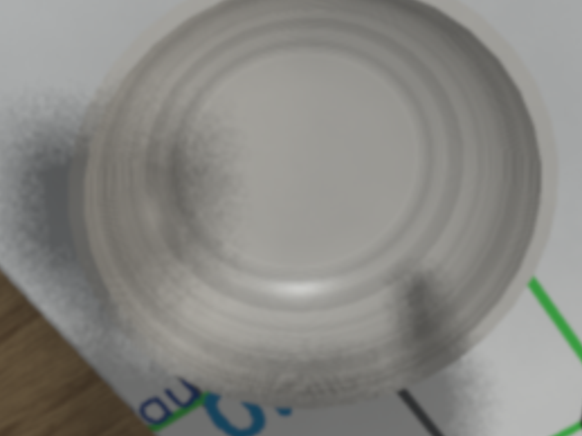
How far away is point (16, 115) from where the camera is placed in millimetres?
207

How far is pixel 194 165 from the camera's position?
210mm

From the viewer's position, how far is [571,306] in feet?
0.77

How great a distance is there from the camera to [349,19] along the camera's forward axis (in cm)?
19.5

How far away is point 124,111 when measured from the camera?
19.2 centimetres

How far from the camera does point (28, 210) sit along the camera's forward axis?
0.709 feet

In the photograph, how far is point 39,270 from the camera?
22.2cm

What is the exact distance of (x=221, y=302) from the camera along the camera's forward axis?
218mm

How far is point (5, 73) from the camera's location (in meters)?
0.20
